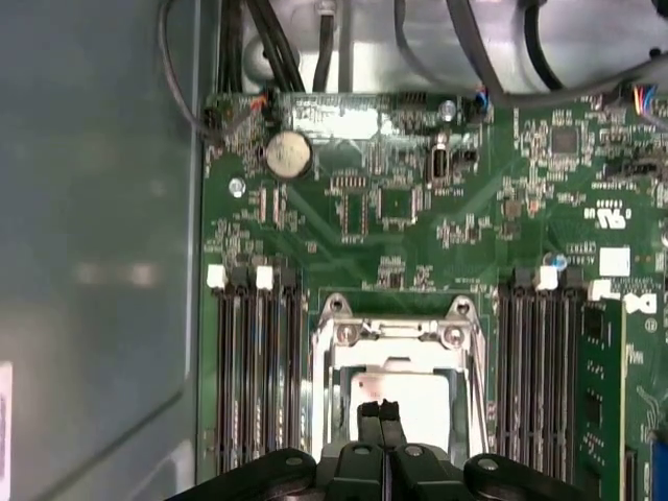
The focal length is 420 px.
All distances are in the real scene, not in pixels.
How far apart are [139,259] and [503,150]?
15.6 cm

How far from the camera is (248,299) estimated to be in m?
0.182

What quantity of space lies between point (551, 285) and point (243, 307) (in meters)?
0.129

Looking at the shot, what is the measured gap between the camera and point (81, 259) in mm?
111

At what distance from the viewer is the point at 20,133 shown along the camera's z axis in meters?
0.089

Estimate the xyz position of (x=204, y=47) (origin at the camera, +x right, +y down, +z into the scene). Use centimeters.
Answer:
(-5.9, -9.7, 18.9)

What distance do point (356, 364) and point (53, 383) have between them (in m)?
0.112

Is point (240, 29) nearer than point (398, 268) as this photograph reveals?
No

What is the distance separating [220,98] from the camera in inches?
7.50

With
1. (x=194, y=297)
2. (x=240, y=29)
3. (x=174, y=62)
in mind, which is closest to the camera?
(x=174, y=62)

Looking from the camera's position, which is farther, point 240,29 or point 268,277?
point 240,29

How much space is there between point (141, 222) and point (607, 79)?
0.644ft

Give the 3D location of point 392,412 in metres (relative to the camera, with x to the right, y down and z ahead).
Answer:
(0.022, 0.055, 0.146)

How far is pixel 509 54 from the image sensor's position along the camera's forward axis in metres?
0.197

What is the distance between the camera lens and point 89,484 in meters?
0.114

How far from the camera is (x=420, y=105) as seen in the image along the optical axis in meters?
0.184

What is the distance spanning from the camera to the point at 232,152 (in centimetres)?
19.0

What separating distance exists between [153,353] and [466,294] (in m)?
0.130

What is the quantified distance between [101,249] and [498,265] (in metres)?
0.154

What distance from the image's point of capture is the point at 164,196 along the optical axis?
0.159m

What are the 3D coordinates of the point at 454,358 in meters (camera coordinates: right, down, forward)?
(0.052, 0.043, 0.176)

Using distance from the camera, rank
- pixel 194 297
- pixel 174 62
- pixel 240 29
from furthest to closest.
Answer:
pixel 240 29 → pixel 194 297 → pixel 174 62
